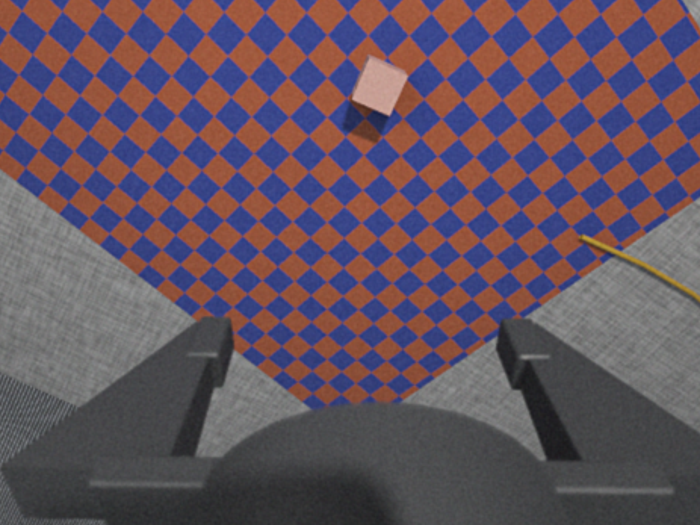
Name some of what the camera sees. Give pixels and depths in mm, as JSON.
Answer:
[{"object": "block", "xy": [378, 85], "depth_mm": 272}]

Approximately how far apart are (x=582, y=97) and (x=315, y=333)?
0.759ft

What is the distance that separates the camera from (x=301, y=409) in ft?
1.350

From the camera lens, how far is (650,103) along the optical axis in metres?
0.299

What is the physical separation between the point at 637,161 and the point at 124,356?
0.380 metres

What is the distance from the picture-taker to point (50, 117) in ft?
0.988

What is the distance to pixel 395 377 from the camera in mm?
395

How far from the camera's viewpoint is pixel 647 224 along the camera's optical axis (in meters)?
0.335

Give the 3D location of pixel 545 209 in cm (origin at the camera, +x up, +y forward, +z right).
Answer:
(3.4, 33.0, 12.4)

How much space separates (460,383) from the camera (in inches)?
15.68

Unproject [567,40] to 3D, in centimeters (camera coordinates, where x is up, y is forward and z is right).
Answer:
(12.2, 28.3, 11.9)

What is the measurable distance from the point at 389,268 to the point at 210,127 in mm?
148

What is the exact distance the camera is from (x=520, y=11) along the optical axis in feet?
0.906

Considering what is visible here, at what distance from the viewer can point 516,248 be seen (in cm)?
34.3
